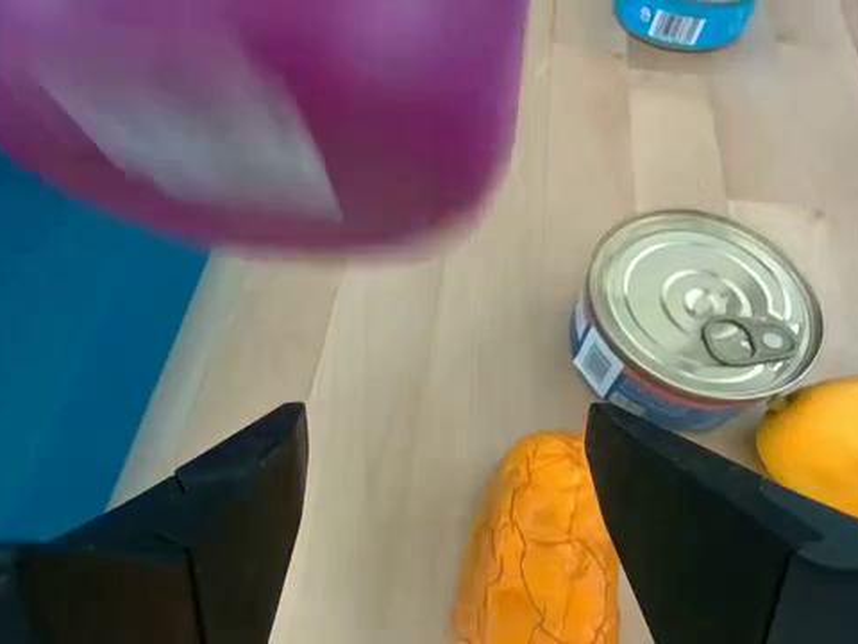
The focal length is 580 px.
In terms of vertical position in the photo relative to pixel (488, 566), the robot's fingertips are further up.
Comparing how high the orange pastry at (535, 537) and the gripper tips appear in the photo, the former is lower.
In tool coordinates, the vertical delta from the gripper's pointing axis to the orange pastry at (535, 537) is 6.4 cm down.
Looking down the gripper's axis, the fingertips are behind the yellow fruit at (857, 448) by 7.2 cm.
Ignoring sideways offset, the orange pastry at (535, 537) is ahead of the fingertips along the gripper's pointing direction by 4.6 cm.
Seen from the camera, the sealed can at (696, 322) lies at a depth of 22.2 cm.
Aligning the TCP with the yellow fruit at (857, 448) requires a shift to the right.
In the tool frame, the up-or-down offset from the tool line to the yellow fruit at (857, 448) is 4.9 cm down.
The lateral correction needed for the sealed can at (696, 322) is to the right.
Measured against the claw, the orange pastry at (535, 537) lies right.
